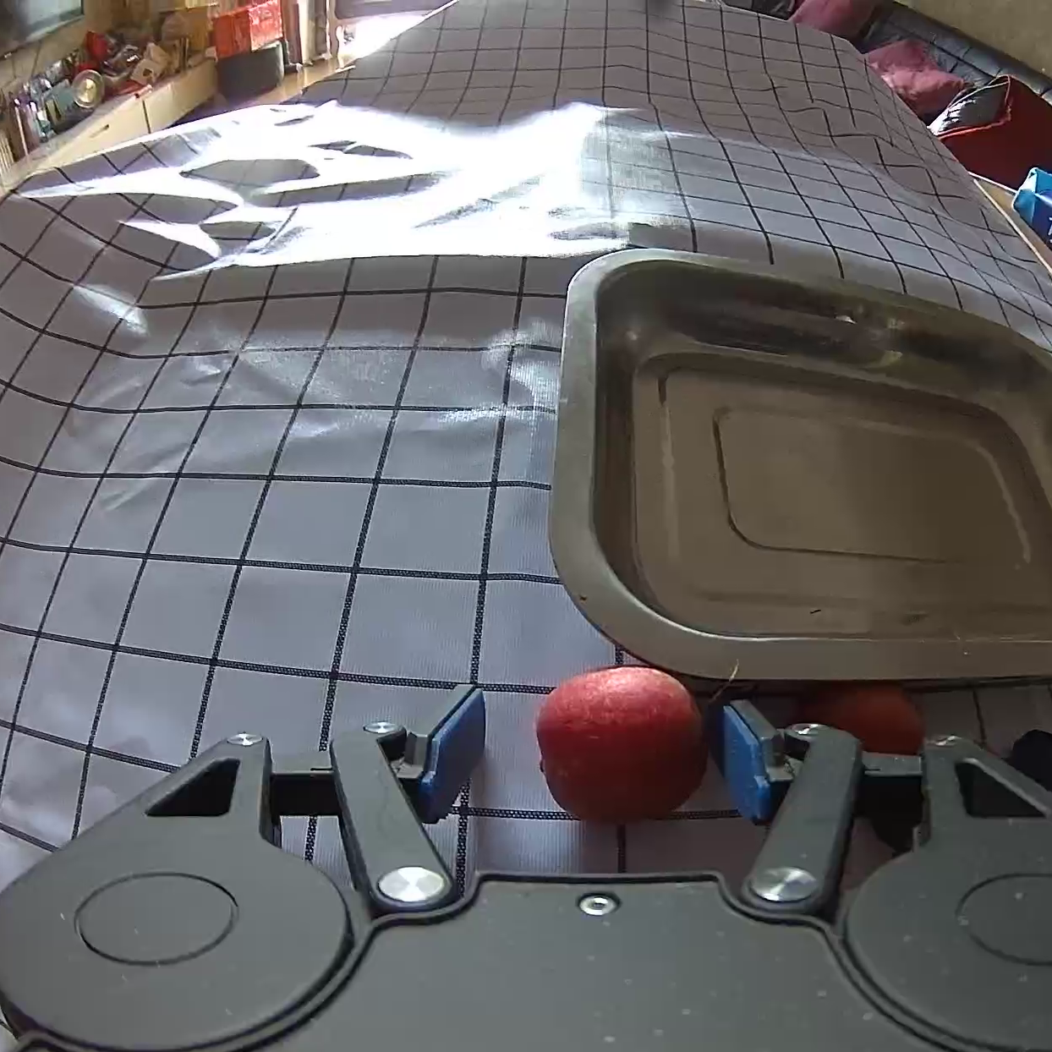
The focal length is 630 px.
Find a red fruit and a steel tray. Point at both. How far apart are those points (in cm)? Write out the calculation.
Red fruit: pixel (620, 734), depth ≈ 13.4 cm
Steel tray: pixel (817, 479), depth ≈ 22.6 cm
Gap in the image plane ≈ 10.2 cm
Depth gap = 22.6 − 13.4 = 9.2 cm
Distance = √(gap in the image plane² + depth gap²) = √(10.2² + 9.2²) = 13.7 cm
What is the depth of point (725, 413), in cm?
23.8
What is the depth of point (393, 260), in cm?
26.1
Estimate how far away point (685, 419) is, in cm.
23.2
